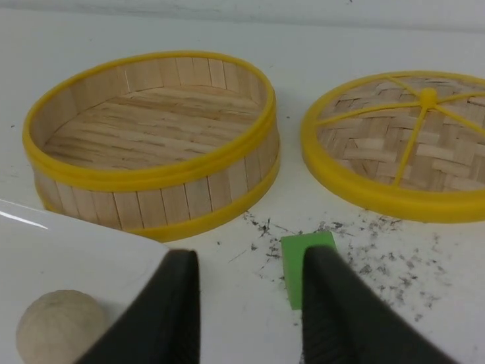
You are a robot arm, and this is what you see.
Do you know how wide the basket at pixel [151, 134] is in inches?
~7.8in
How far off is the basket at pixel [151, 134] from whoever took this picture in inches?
~21.8in
